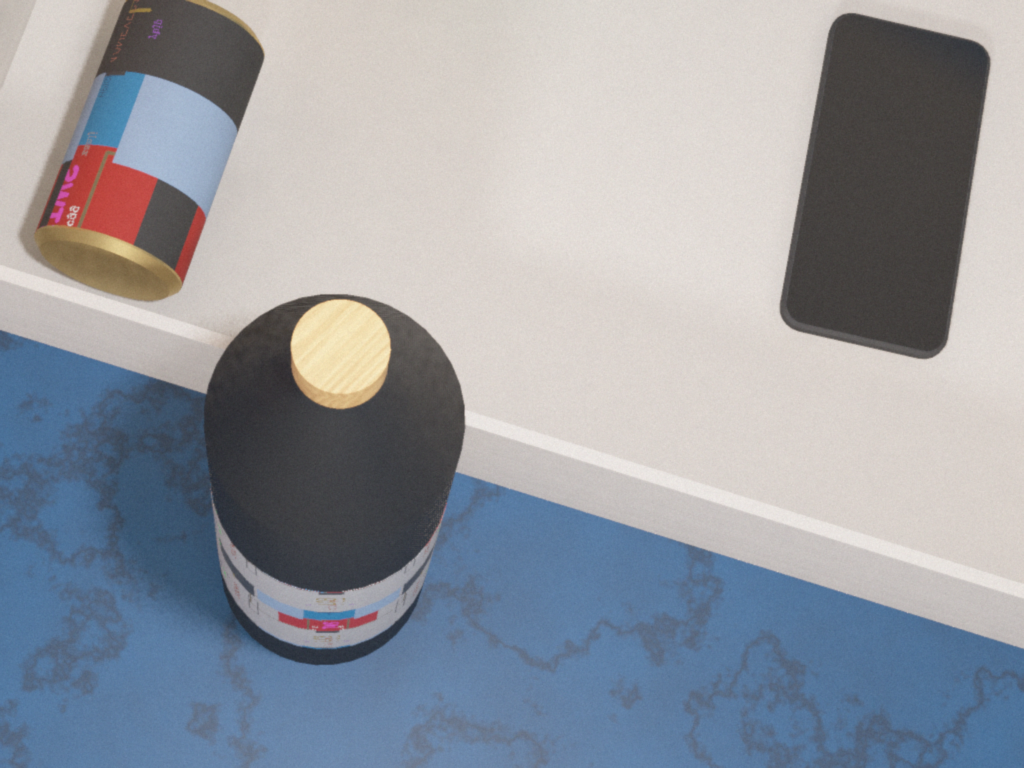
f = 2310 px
If I'm looking through this camera, how far away is the bottle located at 330,472? Report lengths in millimetres.
=> 739mm
Distance between the phone located at 886,187 and the bottle located at 330,472 please
Report lengths in millimetres.
=> 415mm
Depth reading at the point at 847,630? Report lengths in millimetres.
=> 1012mm
Depth of the phone located at 886,187 from the viewer? Report lengths in millimetres.
=> 1063mm
Camera distance of the can located at 150,147? Report lengths in millimetres.
=> 973mm
